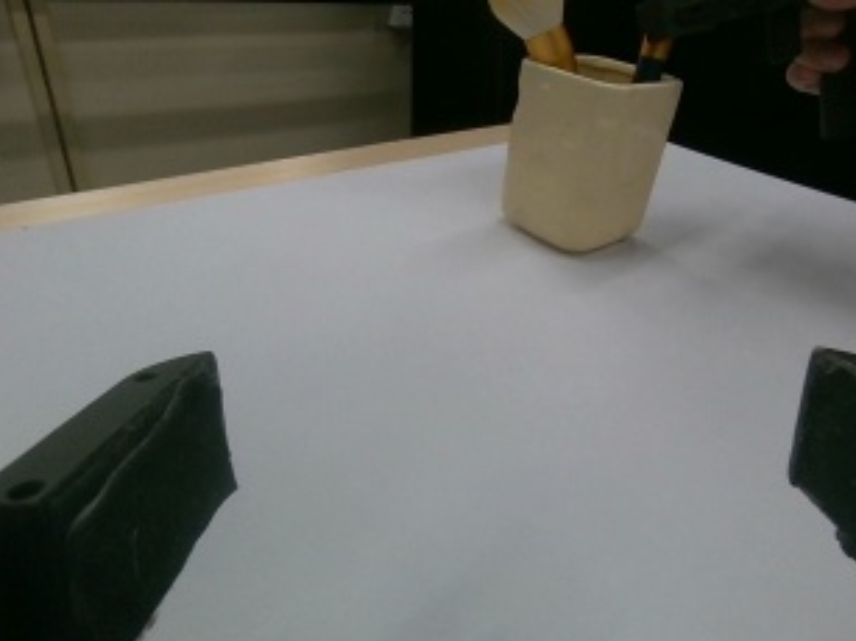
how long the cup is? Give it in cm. 13.7
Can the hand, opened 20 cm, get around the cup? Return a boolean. True
